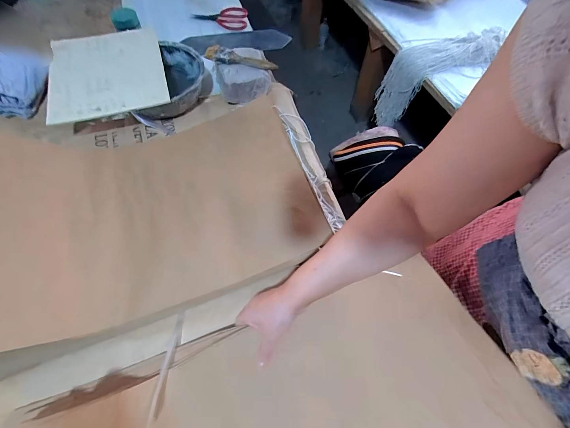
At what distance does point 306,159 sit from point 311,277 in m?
0.342

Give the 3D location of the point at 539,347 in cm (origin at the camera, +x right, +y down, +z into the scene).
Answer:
(27.7, 14.5, 30.3)

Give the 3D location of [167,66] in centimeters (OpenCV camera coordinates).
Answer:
(-31.8, -40.1, 75.8)

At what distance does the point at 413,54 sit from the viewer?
102.4 cm

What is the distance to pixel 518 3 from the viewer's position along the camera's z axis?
47.93 inches

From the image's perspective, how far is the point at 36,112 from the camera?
0.689 m

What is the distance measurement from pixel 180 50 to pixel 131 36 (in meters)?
0.129

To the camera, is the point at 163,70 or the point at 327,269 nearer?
the point at 327,269

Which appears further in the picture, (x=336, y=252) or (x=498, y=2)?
(x=498, y=2)

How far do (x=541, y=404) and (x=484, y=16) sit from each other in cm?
150.8

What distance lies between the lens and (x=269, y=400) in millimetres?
377

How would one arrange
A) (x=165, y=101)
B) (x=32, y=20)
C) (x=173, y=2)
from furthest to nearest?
(x=173, y=2) > (x=32, y=20) > (x=165, y=101)

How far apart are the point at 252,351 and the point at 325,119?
58.29 inches

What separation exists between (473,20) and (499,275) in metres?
1.360

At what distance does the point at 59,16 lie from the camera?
2.934 feet

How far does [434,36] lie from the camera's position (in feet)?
3.882

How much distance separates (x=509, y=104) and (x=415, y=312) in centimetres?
29.1

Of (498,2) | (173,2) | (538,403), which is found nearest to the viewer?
(538,403)

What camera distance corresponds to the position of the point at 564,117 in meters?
0.173

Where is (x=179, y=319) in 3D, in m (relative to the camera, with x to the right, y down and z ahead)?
(-0.175, 0.176, 0.465)

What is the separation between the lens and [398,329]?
39.9cm

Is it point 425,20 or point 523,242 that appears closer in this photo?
point 523,242

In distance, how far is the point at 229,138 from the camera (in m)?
0.587
